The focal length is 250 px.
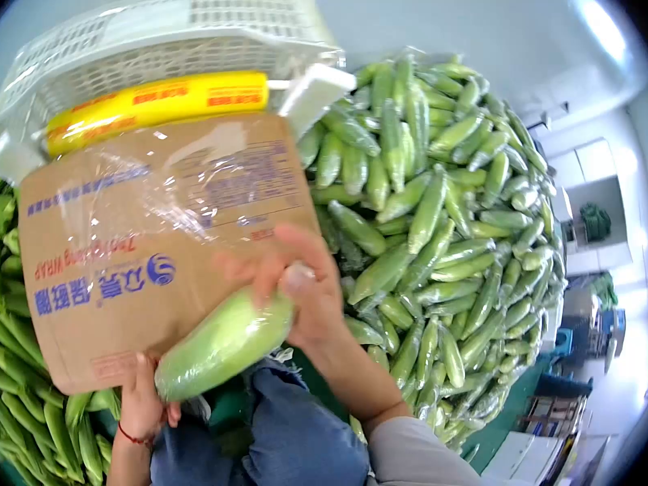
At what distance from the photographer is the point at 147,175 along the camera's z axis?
0.27 m

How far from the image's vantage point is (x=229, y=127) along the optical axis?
33.3 centimetres

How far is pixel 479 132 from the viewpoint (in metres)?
0.63

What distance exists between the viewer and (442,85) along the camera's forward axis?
2.074 ft

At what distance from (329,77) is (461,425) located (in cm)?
123.6

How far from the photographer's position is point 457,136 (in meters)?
0.60

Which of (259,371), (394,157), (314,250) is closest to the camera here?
(314,250)

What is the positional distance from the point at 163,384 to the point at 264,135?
36.4 centimetres

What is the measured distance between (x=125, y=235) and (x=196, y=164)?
0.14 m

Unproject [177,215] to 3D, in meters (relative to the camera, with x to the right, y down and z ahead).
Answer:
(-0.188, -0.036, 0.282)

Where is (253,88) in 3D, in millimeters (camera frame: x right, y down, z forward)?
(-117, -264, 356)

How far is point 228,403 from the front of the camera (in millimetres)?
491

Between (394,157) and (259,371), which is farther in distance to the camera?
(394,157)

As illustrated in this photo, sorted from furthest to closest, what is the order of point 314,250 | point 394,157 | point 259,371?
point 394,157 → point 259,371 → point 314,250

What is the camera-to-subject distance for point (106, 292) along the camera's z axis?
0.723ft

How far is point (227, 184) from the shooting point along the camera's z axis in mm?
322

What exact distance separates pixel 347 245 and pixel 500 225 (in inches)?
19.30

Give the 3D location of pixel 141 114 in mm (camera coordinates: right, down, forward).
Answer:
(-274, -199, 267)

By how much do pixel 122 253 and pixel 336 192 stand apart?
0.46 m

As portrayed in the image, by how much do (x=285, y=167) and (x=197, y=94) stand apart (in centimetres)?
19.4

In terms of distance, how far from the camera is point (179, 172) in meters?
0.29
